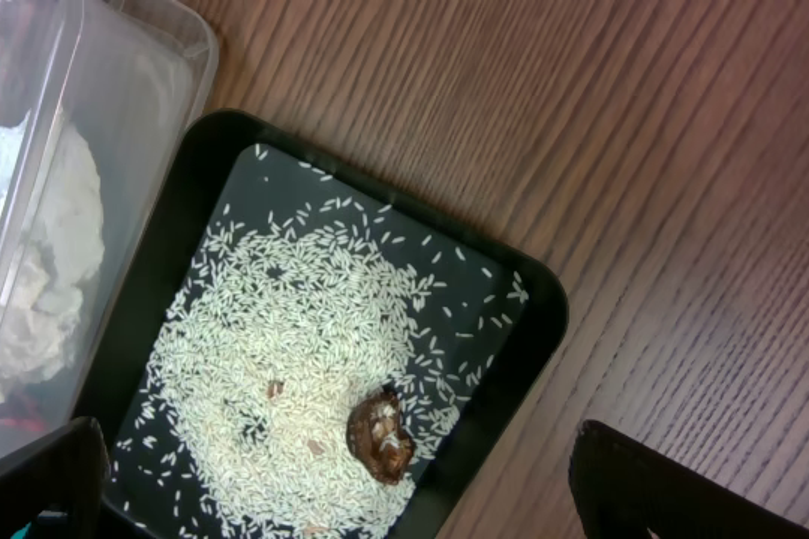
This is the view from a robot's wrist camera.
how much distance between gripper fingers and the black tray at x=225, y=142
Distance from the claw tips to the black tray at x=225, y=142 is estimated at 189 millimetres.

